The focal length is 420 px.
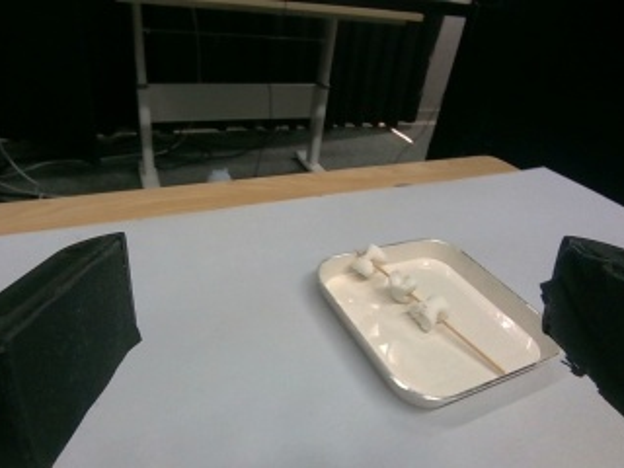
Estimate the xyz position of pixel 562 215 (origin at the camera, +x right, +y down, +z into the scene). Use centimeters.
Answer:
(30.9, -2.3, 53.0)

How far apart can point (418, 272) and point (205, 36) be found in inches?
63.08

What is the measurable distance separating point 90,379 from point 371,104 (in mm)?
2616

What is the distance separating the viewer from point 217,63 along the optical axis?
5.710ft

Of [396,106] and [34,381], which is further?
[396,106]

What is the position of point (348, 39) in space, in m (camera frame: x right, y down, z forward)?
(0.187, -1.017, 2.220)

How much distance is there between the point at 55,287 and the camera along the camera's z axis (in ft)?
0.218

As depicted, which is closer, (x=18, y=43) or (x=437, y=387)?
(x=437, y=387)

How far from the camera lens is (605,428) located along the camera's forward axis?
277 millimetres

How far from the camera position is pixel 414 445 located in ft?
0.813

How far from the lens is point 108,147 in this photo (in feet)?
6.415

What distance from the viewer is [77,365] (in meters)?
0.070

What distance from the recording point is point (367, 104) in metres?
2.519

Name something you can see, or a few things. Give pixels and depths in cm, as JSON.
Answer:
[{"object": "skewer", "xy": [429, 320], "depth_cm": 32.2}]

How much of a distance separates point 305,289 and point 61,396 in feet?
0.950

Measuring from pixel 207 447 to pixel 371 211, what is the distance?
31.2 centimetres

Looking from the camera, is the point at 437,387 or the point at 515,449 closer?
the point at 515,449

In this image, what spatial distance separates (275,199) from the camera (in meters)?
0.510
